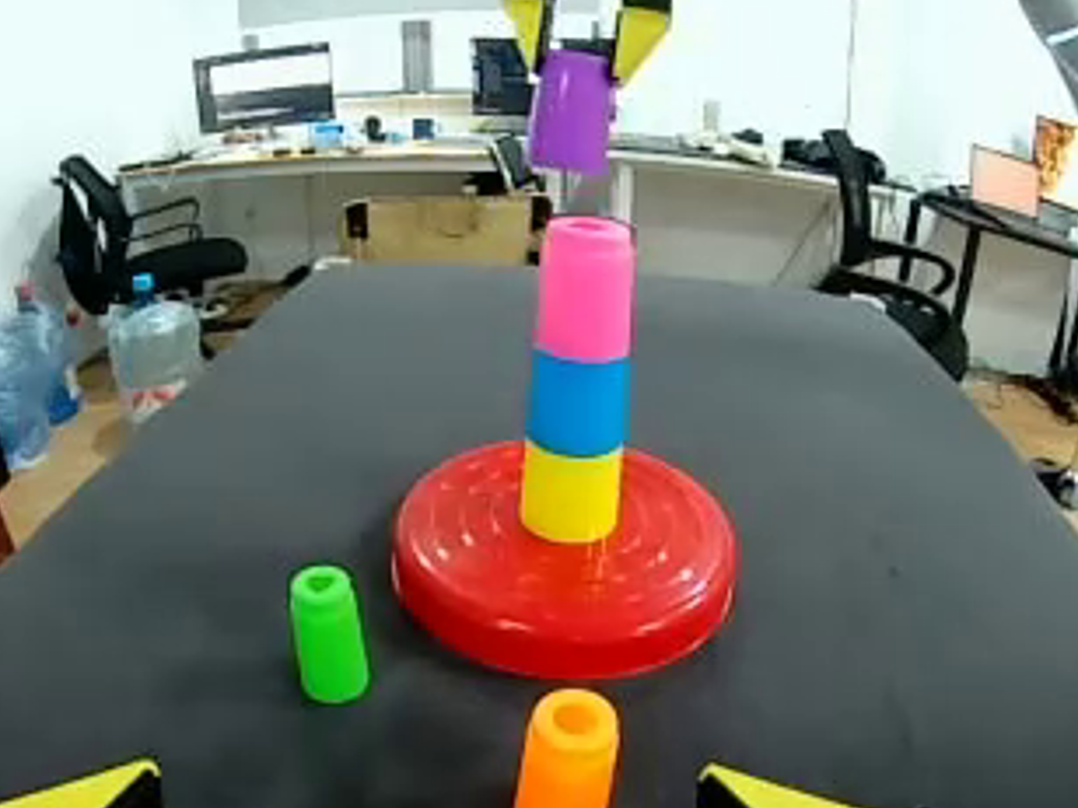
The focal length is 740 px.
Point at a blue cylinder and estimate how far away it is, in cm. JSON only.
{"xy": [575, 410], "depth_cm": 31.3}
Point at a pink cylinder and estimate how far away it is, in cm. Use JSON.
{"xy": [586, 295], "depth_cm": 28.8}
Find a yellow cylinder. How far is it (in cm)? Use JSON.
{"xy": [568, 494], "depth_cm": 33.3}
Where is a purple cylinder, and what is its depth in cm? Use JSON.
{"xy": [568, 138], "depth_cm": 28.1}
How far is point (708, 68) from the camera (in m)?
2.337
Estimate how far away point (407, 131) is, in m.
2.387
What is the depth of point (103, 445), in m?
2.070
